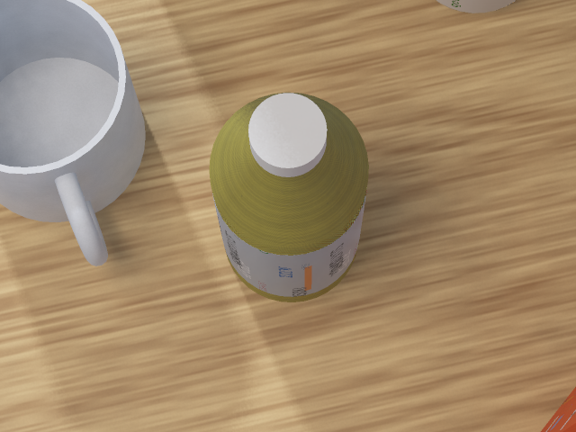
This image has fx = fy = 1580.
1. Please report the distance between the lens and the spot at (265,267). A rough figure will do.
about 70 centimetres
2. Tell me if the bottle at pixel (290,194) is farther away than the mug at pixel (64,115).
nope
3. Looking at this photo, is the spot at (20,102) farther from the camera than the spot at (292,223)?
yep
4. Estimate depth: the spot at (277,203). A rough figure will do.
about 63 centimetres
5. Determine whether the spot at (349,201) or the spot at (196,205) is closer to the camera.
the spot at (349,201)
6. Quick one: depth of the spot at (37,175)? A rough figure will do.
about 70 centimetres
